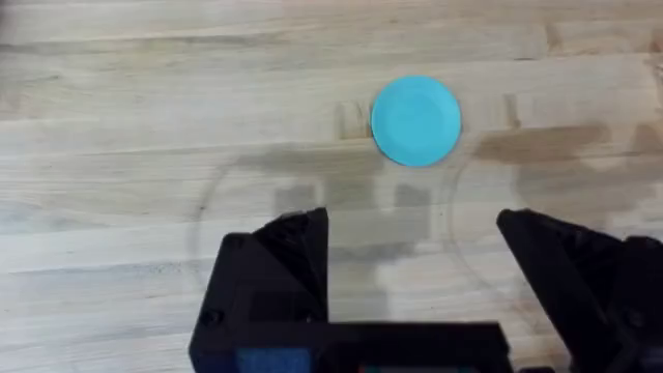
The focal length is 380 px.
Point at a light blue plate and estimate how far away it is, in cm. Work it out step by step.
Pixel: (415, 115)
Edges: (415, 76), (415, 166)
Span in the image = 166 − 76 = 90 px
Real span ≈ 11.4 cm
Depth = focal length × real span / span in the image = 380 × 11.4 / 90 = 48.1 cm
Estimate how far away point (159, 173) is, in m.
0.465
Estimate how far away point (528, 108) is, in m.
0.493
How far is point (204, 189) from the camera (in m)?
0.469
